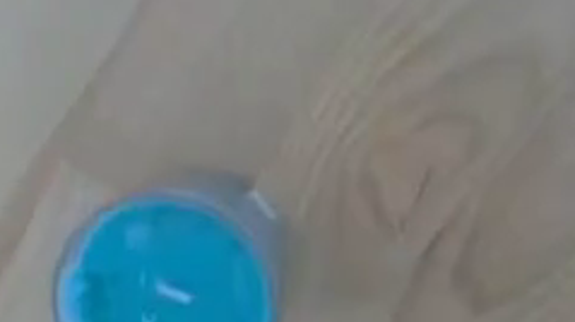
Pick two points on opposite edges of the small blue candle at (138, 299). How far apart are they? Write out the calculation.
Physical size ≈ 5.2 cm
Edges: (56, 299), (273, 299)
Size in the image = 273 − 56 = 217 px
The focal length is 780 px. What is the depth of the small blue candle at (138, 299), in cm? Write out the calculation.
Depth = focal length × physical size ÷ size in the image = 780 × 5.2 ÷ 217 = 18.7 cm
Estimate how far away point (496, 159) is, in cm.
19.6
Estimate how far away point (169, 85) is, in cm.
20.6
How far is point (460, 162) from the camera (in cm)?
19.8
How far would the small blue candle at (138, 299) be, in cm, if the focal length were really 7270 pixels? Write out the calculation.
Depth = focal length × physical size ÷ size in the image = 7270 × 5.2 ÷ 217 = 174.2 cm
